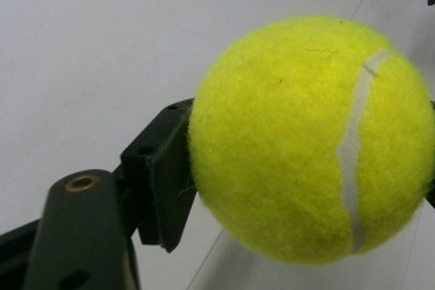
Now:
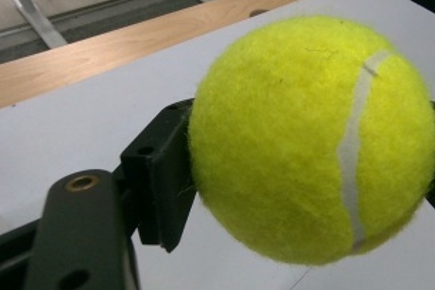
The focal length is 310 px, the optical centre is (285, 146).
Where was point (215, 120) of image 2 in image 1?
moved
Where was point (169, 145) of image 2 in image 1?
on the gripper
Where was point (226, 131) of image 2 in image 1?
moved
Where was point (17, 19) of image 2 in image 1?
out of view
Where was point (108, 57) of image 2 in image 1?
out of view
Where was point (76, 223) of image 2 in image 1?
on the gripper
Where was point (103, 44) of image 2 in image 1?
out of view
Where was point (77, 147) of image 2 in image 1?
out of view
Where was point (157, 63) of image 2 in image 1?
out of view
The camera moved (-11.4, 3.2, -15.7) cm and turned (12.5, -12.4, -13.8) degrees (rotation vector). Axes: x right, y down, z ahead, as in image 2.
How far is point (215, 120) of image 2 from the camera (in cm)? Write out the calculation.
Match in image 1: it moved, so can't triangulate
Estimated depth ≈ 6.1 cm
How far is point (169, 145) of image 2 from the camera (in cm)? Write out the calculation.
Match in image 1: it moves with the camera, so can't triangulate
Estimated depth ≈ 7.9 cm
